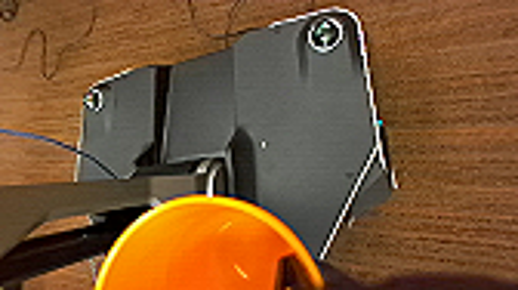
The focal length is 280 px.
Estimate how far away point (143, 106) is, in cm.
60.0
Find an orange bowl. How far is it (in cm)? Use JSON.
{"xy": [208, 245], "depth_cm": 16.3}
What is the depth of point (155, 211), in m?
0.132
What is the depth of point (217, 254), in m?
0.165
